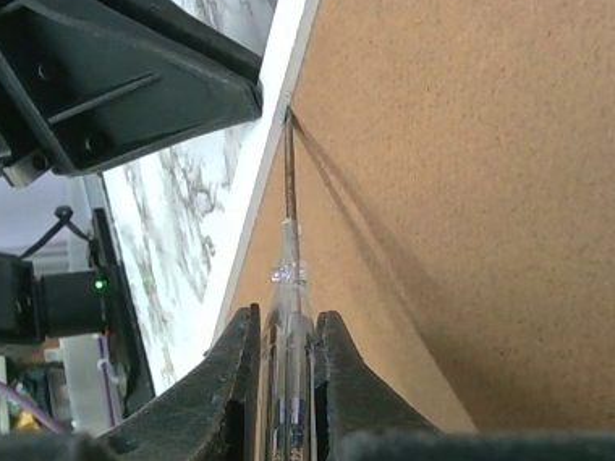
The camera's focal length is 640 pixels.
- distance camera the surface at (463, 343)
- 5.5 in
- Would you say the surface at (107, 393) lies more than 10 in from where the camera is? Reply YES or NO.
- YES
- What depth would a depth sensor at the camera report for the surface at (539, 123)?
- 4.6 in
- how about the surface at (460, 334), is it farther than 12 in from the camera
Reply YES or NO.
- NO
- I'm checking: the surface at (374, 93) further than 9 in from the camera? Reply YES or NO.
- NO
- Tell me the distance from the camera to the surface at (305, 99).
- 7.8 in
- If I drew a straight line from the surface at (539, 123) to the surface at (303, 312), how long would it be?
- 2.5 in
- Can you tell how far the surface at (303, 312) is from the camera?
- 5.5 in
